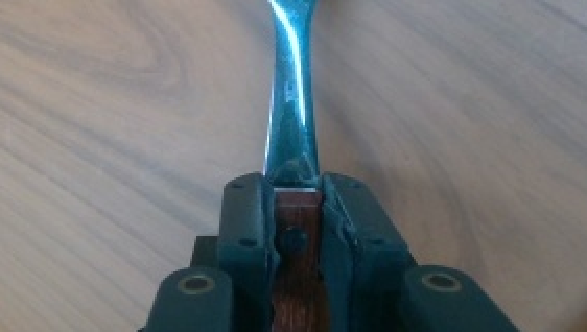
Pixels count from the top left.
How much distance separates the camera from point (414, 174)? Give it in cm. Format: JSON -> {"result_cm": 12}
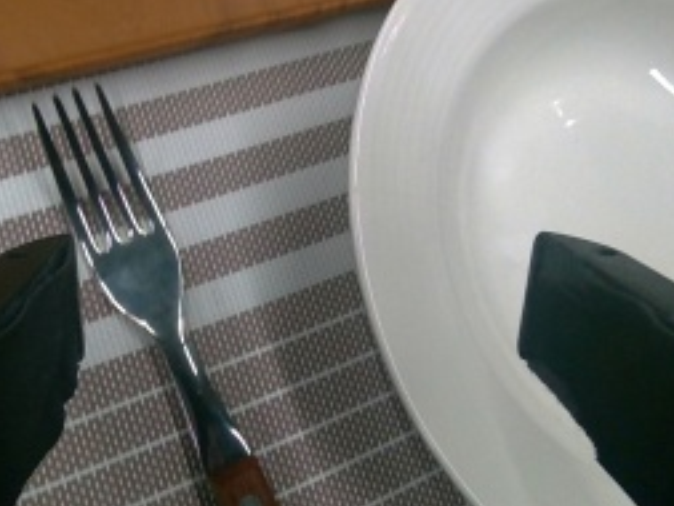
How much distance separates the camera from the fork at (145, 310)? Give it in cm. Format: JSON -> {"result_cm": 15}
